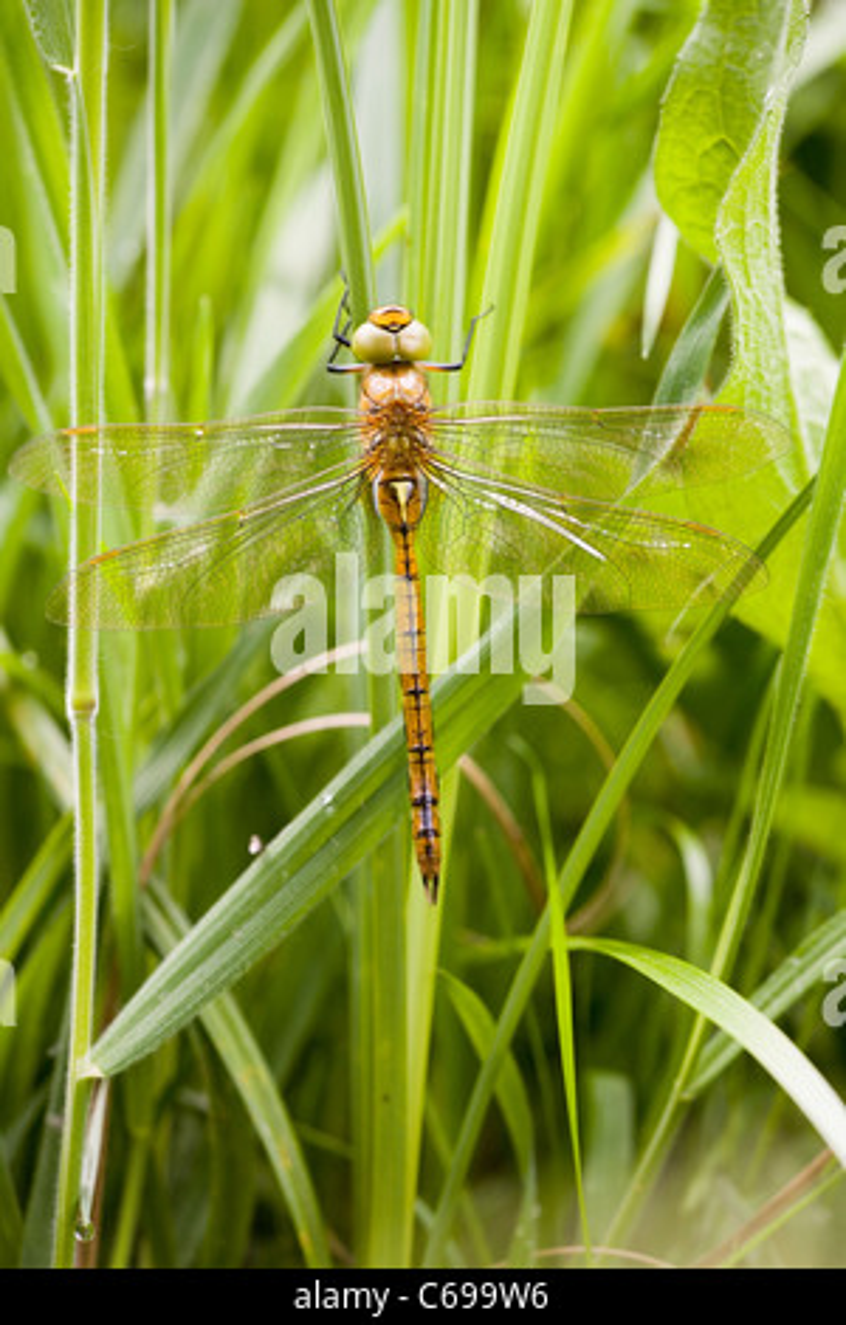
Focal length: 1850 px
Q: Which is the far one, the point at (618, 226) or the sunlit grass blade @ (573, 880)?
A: The point at (618, 226)
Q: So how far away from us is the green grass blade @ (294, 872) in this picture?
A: 0.208 metres
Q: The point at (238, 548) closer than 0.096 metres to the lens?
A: No
